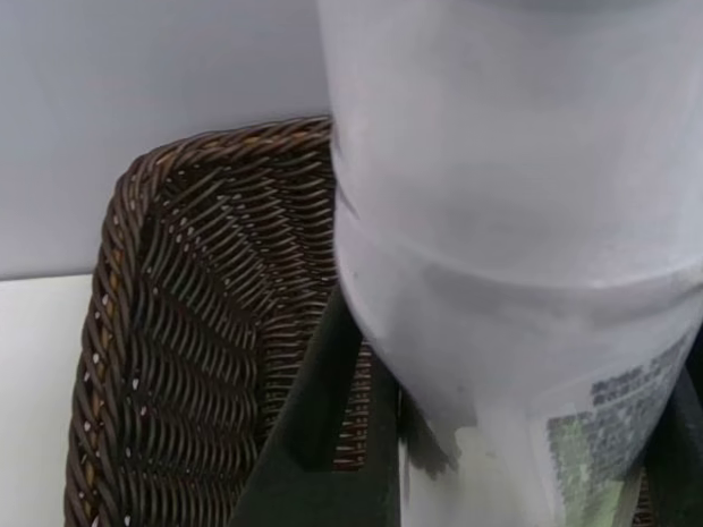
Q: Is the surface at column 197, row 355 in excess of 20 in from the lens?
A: No
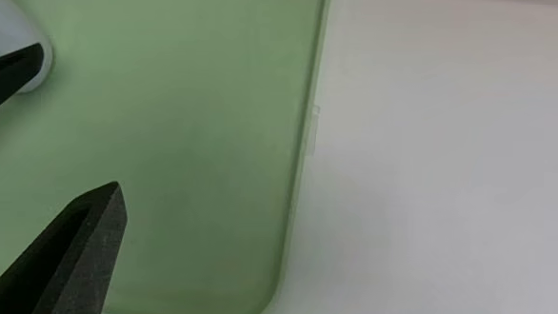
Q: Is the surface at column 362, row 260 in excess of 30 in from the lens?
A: No
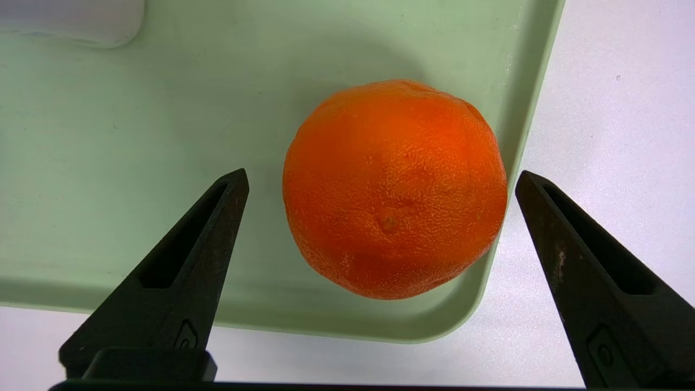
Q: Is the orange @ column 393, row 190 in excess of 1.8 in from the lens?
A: Yes
